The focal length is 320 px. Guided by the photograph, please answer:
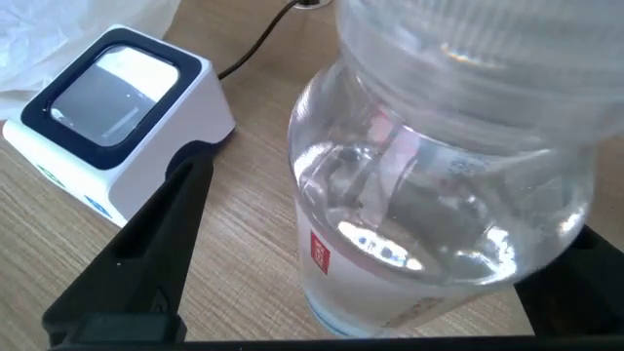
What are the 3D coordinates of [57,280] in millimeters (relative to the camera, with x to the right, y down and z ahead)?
(-163, 69, 202)

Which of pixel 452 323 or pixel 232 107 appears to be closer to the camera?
pixel 452 323

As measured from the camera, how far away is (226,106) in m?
0.245

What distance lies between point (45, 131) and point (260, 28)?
8.79 inches

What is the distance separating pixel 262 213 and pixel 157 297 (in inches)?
5.82

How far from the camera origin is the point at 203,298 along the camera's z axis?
0.199 m

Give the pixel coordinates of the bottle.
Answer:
(440, 195)

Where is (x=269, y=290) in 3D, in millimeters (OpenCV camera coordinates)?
(-27, 74, 202)

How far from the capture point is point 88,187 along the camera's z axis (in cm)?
18.3

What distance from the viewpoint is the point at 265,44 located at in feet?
1.066

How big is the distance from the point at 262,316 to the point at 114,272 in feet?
0.446

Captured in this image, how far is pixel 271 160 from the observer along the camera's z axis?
25.2 cm

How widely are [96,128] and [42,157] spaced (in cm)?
3.6

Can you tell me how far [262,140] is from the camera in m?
0.261

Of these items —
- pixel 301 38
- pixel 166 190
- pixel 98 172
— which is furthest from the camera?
pixel 301 38

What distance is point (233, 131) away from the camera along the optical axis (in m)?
0.266

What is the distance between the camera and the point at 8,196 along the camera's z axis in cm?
23.2

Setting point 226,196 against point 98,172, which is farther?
point 226,196
